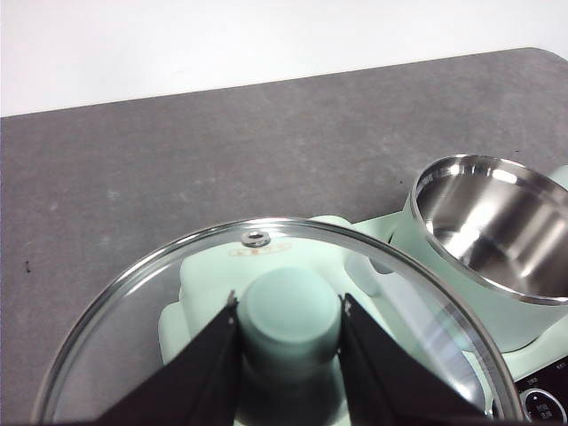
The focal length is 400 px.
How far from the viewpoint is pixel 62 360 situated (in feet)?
0.464

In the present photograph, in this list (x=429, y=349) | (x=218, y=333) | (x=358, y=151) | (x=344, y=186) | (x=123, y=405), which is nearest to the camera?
(x=123, y=405)

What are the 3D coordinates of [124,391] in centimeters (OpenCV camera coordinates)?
(-6.0, 6.4, 14.6)

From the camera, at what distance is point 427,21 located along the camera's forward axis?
0.751m

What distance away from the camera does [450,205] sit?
15.64 inches

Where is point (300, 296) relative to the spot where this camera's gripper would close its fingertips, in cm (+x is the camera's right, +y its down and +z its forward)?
(0.3, -0.4, -2.0)

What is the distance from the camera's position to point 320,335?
0.104m

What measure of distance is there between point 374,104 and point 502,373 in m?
0.597

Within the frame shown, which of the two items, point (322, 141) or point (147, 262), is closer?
point (147, 262)

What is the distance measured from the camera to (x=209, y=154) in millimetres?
557

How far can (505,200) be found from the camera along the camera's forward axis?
0.390m

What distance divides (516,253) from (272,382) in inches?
14.49

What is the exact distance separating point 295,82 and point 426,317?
24.03 inches

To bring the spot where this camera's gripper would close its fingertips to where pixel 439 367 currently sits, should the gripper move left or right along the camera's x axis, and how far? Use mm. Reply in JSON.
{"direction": "right", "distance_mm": 59}

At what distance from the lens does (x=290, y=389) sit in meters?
0.110

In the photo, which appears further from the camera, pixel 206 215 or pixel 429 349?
pixel 206 215

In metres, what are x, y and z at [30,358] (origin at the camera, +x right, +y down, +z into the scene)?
(-0.226, 0.126, 0.351)

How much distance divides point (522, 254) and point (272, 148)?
0.340 meters

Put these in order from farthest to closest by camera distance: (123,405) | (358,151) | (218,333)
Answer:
(358,151) → (218,333) → (123,405)

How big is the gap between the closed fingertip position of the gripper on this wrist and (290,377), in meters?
0.031

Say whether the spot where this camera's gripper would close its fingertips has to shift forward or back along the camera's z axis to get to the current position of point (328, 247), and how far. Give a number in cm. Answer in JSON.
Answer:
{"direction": "forward", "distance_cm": 5.8}

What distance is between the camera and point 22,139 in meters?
0.537

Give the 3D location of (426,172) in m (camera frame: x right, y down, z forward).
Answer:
(0.118, -0.036, 0.352)

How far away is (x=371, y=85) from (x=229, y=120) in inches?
10.94

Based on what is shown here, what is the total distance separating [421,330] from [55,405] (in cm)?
13.9

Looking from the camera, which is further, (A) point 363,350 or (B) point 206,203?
(B) point 206,203

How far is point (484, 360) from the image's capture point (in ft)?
0.503
